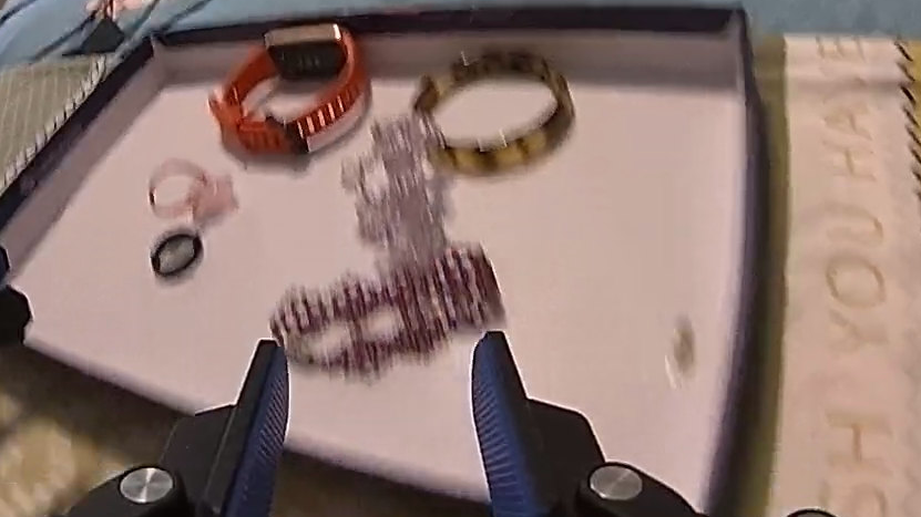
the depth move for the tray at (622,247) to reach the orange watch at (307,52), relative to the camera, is farther
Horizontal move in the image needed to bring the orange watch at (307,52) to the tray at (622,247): right.
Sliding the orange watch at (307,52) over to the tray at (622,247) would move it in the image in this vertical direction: down.
